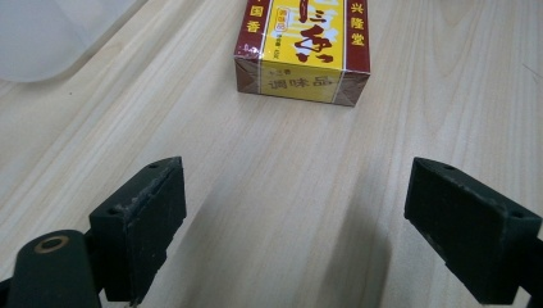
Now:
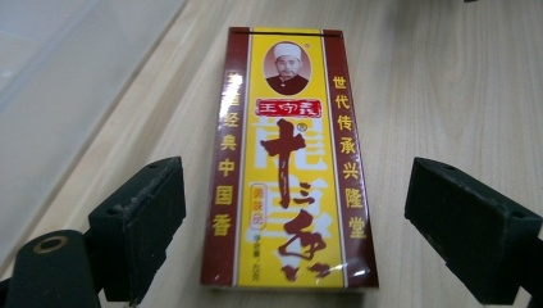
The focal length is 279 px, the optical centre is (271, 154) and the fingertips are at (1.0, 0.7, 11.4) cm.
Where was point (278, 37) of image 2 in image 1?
out of view
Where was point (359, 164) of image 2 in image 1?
[364, 6]
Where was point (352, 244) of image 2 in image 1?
[352, 47]
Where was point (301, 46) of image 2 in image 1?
out of view
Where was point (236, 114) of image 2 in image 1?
out of view
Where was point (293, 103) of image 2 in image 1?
out of view
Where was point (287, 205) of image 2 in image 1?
[305, 21]
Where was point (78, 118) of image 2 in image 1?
out of view
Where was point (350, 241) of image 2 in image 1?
[350, 46]
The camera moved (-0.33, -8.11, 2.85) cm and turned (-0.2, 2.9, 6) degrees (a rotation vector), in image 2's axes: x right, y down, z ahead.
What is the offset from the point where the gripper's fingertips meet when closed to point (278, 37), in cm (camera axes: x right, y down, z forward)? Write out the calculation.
Same point in image 1: out of view, so can't triangulate
Depth: about 13.7 cm
Right of the camera = (x - centre x) * depth / focal length = (278 - 271) * 13.7 / 279 = 0.3 cm
Down from the camera = (y - centre y) * depth / focal length = (37 - 154) * 13.7 / 279 = -5.7 cm
From the fingertips = (right, down, depth) - fingertips = (0.3, -5.7, 13.7) - (1.0, 0.7, 11.4) = (-0.7, -6.4, 2.3) cm
Is that point where the fingertips would close? no
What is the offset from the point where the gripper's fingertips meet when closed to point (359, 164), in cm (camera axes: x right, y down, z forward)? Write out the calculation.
Same point in image 1: (364, 6)
Lens distortion: small
With the camera's turn undone = (364, 6) rotated by (0.2, -2.9, -6) degrees = (333, -1)
Disparity in y = -1 - 164 = -165 px
Pixels from centre = -1 - 154 = -155 px
Depth = (focal length * move down - pixels from centre * move ahead) / disparity = (279 * (-8.11) - (-155) * 2.85) / (-165) = (-2262.69 - (-441.75)) / (-165) = -1820.94 / (-165) = 11.0 cm
Right of the camera = (x - centre x) * depth / focal length = (359 - 271) * 11.0 / 279 = 3.5 cm
Down from the camera = (y - centre y) * depth / focal length = (164 - 154) * 11.0 / 279 = 0.4 cm
From the fingertips = (right, down, depth) - fingertips = (3.5, 0.4, 11.0) - (1.0, 0.7, 11.4) = (2.5, -0.3, -0.4) cm
Is that point where the fingertips would close? maybe
